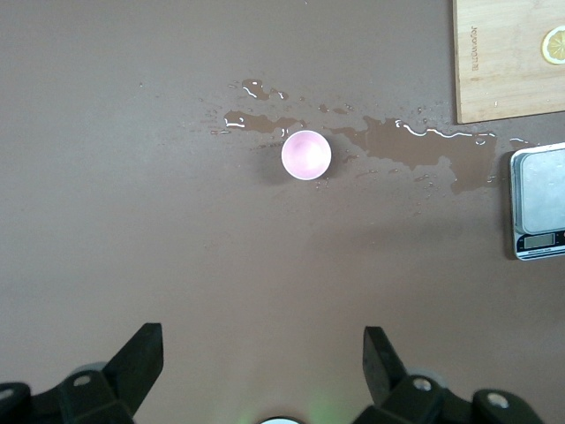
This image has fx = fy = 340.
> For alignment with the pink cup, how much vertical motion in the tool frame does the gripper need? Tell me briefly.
Estimate: 131 mm up.
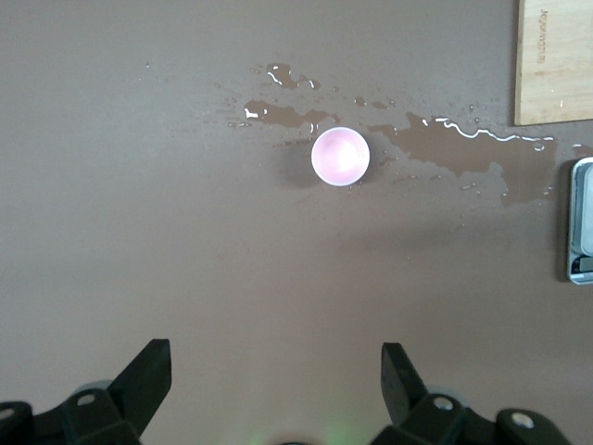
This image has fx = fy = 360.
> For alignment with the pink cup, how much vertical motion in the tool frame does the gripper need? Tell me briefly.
Estimate: 129 mm up.
